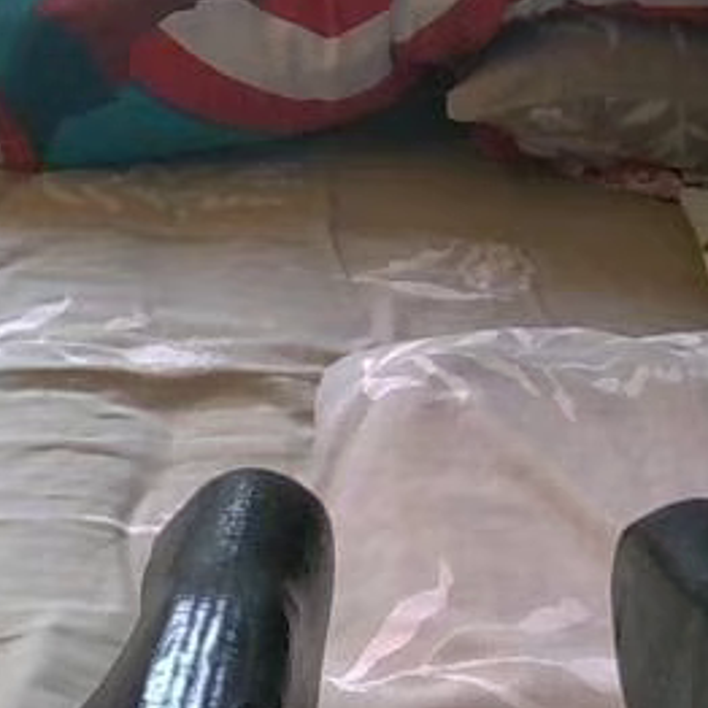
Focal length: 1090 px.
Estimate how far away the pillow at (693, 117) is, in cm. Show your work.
True size ≈ 11.5 cm
Opposite edges: (688, 177), (701, 28)
Apparent size = √((701 − 688)² + (177 − 28)²) = 150 px
Depth = focal length × true size ÷ apparent size = 1090 × 11.5 ÷ 150 = 83.6 cm
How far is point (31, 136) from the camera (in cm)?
83.3
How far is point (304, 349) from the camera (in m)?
0.73
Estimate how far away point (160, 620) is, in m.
0.07
